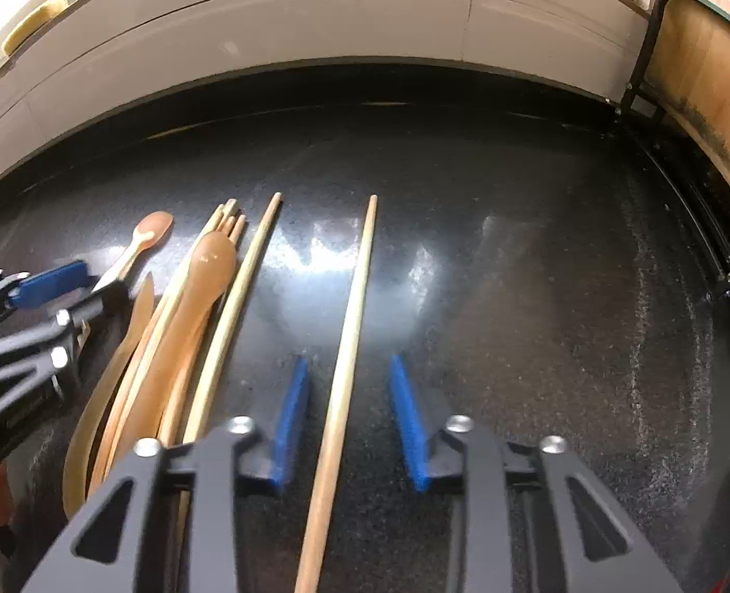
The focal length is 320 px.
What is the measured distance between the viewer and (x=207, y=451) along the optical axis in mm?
63

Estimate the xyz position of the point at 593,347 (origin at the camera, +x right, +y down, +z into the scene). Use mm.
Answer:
(123, 28, 137)

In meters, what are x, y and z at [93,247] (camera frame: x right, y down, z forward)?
(-0.193, -0.034, 0.163)

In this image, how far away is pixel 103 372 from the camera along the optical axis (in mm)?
122

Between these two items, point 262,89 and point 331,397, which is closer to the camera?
point 331,397

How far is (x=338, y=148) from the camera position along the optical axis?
8.08 inches

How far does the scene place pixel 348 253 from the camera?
0.161m

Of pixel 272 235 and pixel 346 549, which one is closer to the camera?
pixel 346 549

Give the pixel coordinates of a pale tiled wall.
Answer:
(296,21)

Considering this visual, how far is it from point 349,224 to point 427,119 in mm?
136

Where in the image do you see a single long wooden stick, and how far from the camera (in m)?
[349, 363], 0.130 m

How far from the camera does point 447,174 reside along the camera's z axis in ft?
0.640

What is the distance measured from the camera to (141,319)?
0.133m

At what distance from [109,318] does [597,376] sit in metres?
0.267

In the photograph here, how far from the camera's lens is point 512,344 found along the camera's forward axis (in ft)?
0.453

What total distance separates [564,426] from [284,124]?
0.901 ft

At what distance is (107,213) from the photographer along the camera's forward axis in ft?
0.585

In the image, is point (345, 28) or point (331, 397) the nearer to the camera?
point (331, 397)

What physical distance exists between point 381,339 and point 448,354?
1.21 inches
